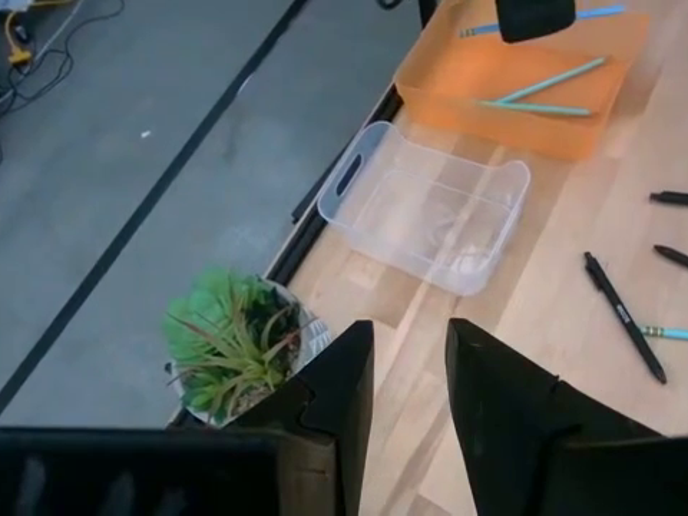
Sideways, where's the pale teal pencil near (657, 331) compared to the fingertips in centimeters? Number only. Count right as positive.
26.8
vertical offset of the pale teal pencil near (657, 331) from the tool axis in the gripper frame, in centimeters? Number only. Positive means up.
-15.9
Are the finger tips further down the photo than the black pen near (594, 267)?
yes
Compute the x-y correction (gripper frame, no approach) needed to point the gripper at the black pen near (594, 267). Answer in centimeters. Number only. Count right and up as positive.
[22.4, -11.3]
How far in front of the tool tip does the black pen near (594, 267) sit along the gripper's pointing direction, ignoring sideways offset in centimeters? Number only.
35.3
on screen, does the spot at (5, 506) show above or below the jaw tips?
below
